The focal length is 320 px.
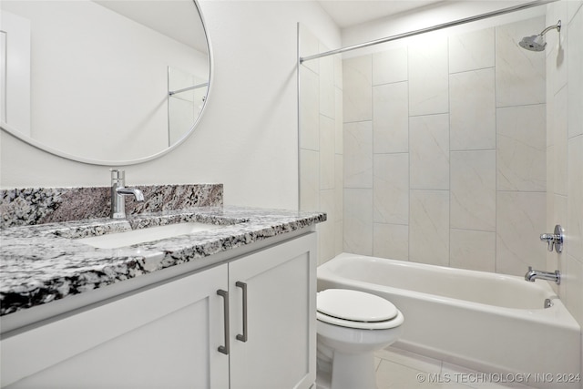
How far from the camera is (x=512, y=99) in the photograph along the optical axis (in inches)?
85.4

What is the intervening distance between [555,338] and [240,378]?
1.57 meters

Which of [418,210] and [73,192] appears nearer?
[73,192]

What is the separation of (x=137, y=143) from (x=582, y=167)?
182cm

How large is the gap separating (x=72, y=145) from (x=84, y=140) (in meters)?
0.04

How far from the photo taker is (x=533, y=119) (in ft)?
6.92

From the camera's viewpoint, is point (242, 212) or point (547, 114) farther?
point (547, 114)

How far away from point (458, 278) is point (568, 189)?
94 centimetres

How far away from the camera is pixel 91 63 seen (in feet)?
3.22

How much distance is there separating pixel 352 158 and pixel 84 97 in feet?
7.04

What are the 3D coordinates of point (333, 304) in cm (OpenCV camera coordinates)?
(21, 55, 158)

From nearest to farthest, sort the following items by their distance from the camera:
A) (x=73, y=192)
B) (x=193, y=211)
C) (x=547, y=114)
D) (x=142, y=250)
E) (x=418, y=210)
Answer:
(x=142, y=250)
(x=73, y=192)
(x=193, y=211)
(x=547, y=114)
(x=418, y=210)

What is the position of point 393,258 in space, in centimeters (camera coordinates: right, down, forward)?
(84, 52, 262)

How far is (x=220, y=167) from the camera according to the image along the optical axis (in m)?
1.48

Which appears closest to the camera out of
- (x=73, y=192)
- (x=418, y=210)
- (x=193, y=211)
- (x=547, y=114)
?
(x=73, y=192)

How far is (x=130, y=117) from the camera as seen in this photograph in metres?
1.10

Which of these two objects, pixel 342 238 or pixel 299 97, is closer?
pixel 299 97

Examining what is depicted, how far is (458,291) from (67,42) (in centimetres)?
254

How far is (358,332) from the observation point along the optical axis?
4.55 ft

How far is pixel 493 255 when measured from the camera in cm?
227

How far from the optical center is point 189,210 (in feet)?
3.91

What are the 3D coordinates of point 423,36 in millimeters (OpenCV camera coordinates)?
(1024, -1226, 2475)

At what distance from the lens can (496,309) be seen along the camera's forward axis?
164 centimetres
